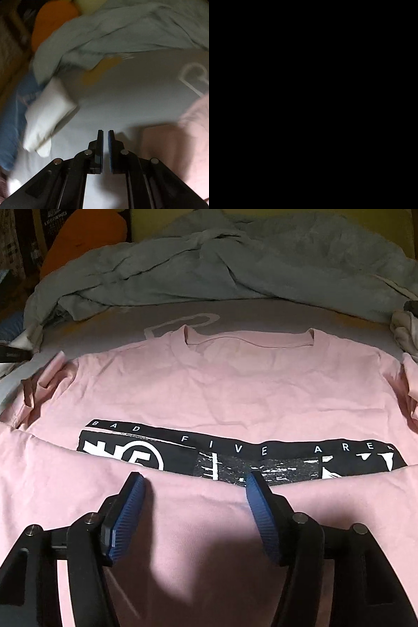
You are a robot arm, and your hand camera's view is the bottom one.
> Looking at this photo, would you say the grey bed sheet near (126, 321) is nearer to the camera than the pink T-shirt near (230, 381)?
no
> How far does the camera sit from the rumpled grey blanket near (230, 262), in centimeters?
36.4 cm
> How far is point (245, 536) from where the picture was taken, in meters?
0.087 m
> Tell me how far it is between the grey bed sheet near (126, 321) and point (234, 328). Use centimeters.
22.3 cm
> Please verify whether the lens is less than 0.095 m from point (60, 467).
no
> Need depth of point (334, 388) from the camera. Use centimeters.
15.7 cm
